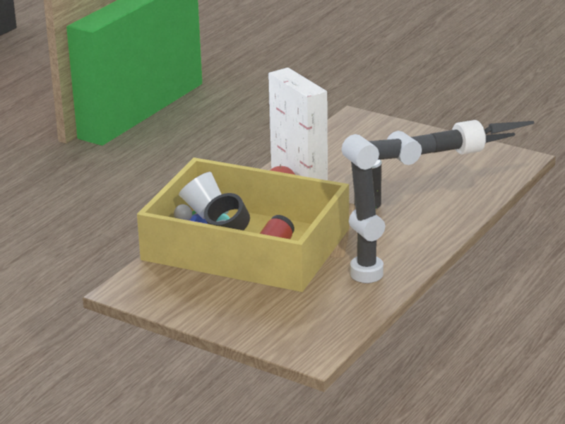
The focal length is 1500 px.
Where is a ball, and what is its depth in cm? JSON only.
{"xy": [183, 213], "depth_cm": 345.2}
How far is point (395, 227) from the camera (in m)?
3.561
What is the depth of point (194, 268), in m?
3.402
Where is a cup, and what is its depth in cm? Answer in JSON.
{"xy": [200, 192], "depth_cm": 344.5}
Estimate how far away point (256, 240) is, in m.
3.299
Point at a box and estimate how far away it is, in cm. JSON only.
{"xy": [298, 124], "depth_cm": 363.5}
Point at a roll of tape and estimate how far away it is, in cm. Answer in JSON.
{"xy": [222, 207], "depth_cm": 341.0}
